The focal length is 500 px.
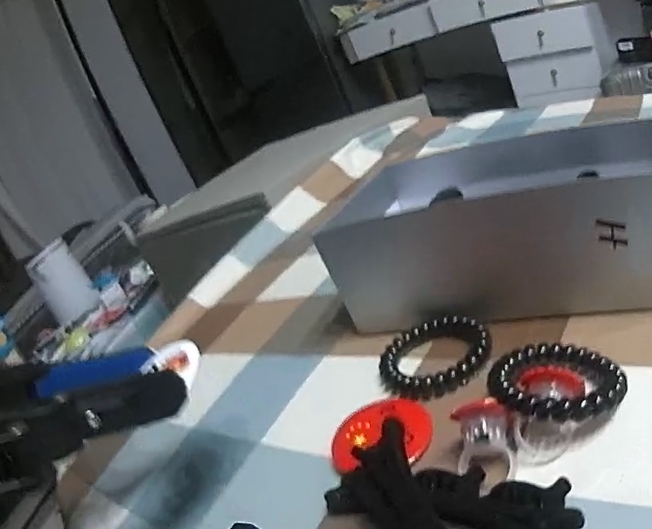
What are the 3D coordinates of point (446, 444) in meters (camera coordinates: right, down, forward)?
(0.044, 0.067, 0.174)

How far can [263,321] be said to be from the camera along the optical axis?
357mm

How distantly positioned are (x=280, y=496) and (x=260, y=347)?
13.8cm

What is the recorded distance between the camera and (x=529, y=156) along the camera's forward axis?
271 mm

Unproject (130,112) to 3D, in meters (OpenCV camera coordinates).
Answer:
(-1.302, -1.033, 2.991)

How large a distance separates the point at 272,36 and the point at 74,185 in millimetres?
1826

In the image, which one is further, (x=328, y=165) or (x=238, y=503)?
(x=328, y=165)

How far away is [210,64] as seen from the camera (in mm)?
2512

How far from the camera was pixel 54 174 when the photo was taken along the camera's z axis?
3.033 metres

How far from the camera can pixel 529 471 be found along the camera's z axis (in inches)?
5.69

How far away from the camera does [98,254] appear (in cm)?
165.0

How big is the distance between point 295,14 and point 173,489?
2.116m

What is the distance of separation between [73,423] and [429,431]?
132 millimetres

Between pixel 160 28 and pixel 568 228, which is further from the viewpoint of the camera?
pixel 160 28

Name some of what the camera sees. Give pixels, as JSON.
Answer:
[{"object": "red badge", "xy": [349, 445]}]

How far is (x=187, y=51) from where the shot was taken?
2.535 m

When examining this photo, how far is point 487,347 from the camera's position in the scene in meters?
0.206

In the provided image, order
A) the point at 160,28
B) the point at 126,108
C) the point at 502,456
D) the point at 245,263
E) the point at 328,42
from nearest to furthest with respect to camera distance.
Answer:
the point at 502,456 → the point at 245,263 → the point at 328,42 → the point at 160,28 → the point at 126,108
